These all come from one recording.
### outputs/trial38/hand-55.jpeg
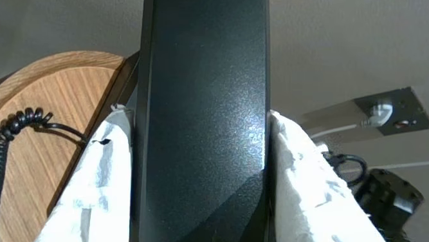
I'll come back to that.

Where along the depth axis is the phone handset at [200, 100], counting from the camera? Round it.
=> 11 cm
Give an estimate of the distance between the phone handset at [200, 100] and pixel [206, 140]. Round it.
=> 1 cm
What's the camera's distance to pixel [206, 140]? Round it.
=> 10 cm
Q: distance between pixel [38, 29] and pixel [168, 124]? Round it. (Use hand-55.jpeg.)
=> 55 cm
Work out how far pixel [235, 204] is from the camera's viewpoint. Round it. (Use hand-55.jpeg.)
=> 10 cm
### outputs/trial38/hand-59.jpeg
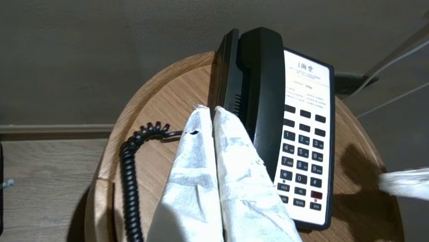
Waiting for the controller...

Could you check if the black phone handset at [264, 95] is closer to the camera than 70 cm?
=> yep
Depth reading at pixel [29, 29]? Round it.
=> 42 cm
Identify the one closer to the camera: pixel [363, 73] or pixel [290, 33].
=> pixel [290, 33]
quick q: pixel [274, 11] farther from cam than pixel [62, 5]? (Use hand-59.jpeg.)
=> yep
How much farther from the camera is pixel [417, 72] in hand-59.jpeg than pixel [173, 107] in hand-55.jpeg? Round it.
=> 79 cm
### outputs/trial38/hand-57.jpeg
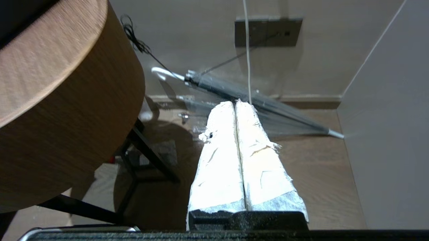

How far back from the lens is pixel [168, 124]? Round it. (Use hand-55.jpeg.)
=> 10 cm
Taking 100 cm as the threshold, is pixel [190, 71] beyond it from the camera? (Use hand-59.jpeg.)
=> nope
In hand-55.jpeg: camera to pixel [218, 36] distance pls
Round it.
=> 11 cm
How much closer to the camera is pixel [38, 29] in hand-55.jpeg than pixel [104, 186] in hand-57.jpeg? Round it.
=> 19 cm
